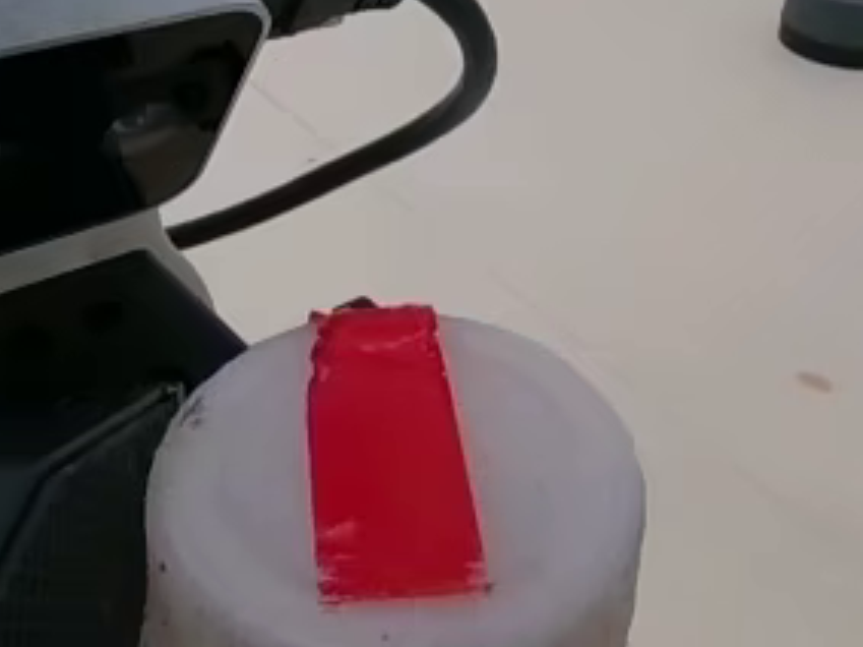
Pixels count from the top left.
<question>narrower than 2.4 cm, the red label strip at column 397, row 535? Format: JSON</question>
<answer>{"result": true}</answer>
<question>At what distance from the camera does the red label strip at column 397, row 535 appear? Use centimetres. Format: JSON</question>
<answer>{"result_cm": 8.8}</answer>
